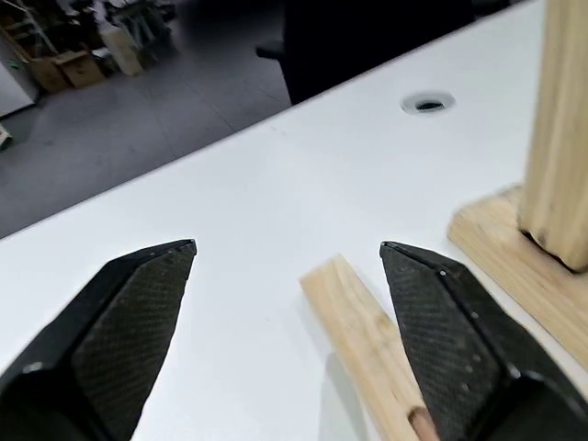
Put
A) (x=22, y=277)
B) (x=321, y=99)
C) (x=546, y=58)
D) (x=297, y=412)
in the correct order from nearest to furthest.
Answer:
(x=546, y=58) → (x=297, y=412) → (x=22, y=277) → (x=321, y=99)

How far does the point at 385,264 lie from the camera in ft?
0.308

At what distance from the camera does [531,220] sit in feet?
0.506

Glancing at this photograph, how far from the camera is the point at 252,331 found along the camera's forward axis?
194 millimetres

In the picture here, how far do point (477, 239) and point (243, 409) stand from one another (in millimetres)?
176

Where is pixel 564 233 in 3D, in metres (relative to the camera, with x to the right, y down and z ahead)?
(0.135, 0.000, 0.138)

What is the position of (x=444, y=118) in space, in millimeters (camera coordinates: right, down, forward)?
(176, -135, 325)

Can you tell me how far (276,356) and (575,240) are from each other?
0.173m

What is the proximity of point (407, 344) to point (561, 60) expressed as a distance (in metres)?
0.124

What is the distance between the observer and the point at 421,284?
0.235 feet

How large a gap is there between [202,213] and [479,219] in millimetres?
247

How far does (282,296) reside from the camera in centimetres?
20.8

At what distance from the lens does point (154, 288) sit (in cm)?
7.2

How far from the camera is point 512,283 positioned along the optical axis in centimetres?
15.4

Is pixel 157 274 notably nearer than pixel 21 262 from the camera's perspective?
Yes

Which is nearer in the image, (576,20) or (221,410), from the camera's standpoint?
(576,20)

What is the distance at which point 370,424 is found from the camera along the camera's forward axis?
5.84 inches

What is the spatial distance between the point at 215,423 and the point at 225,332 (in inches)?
2.12

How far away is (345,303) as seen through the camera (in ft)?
0.559

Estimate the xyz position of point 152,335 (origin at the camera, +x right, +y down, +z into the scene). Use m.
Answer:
(-0.035, 0.025, 0.070)

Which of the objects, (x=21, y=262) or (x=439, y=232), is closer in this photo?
(x=439, y=232)

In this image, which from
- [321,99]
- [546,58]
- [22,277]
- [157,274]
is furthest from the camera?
[321,99]

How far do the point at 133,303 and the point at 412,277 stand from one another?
0.070 metres
